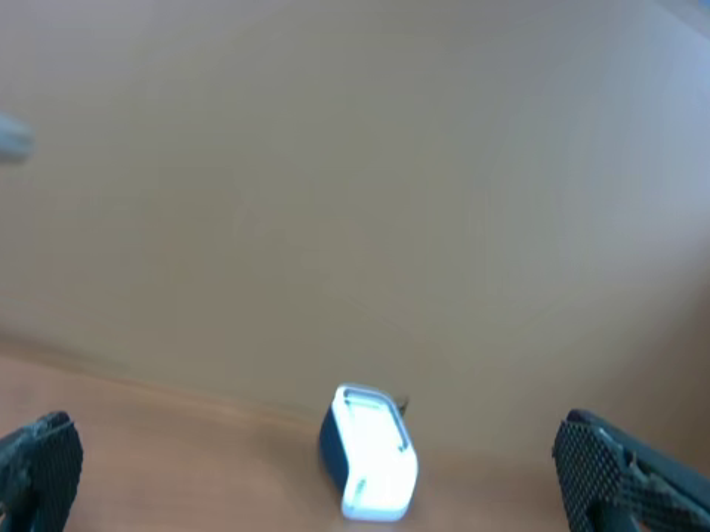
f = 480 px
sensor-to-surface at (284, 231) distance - 61.9 cm.
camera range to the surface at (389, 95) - 61.7 cm.
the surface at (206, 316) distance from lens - 61.5 cm.
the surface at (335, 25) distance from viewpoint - 57.9 cm.
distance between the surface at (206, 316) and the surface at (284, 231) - 15.2 cm.
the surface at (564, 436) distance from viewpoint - 9.6 cm.
